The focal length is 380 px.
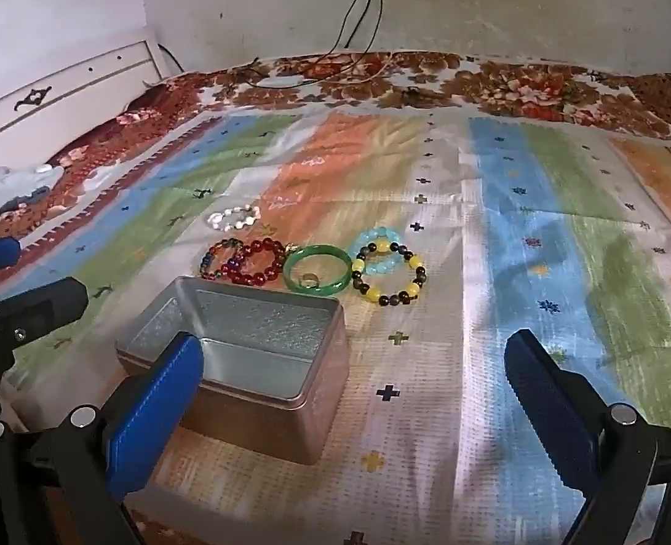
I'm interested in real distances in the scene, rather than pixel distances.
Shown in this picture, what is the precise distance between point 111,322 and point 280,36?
3.712 feet

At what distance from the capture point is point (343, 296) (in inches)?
14.30

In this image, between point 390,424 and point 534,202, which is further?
point 534,202

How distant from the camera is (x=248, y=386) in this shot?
0.920 feet

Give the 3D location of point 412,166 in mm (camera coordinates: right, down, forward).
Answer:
(120, -165, 566)

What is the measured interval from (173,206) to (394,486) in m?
0.494

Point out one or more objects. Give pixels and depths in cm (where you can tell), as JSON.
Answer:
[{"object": "striped cloth", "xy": [545, 232], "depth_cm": 40.7}, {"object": "white headboard", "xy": [23, 109]}]

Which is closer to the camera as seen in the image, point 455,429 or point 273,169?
point 455,429

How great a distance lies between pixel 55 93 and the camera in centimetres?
82.2

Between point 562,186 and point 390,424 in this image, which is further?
point 562,186

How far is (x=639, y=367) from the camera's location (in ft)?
0.786

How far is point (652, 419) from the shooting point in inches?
7.85

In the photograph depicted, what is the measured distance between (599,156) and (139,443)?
787 millimetres

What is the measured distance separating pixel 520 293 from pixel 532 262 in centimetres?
5.6

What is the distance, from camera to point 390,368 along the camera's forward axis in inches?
11.17

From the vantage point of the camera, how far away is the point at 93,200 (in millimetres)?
603

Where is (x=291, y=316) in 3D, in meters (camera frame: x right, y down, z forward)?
(-0.032, 0.032, 0.274)

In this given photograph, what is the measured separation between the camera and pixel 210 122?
881 millimetres
